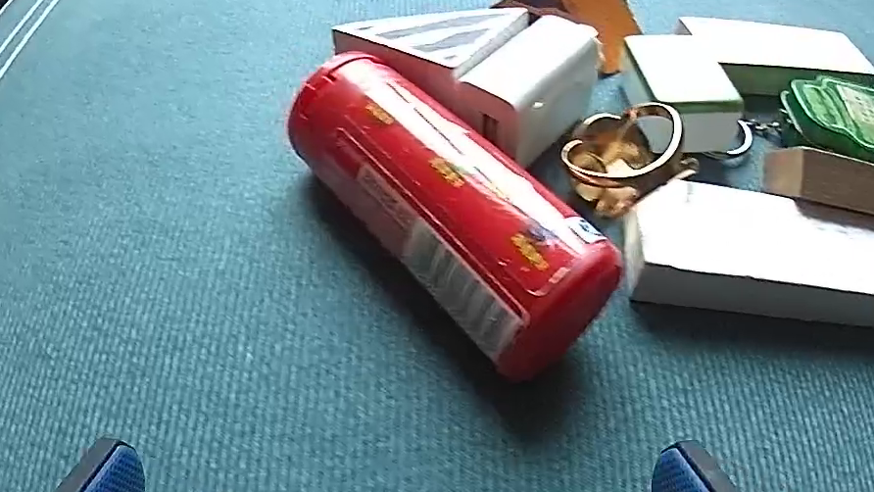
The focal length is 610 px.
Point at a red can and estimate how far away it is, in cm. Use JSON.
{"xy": [521, 270], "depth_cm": 11.1}
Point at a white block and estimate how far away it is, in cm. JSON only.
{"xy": [696, 244], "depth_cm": 12.8}
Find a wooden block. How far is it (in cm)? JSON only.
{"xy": [804, 173], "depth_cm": 13.1}
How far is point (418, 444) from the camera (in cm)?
11.9
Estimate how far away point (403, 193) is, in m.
0.128
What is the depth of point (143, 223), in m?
0.160
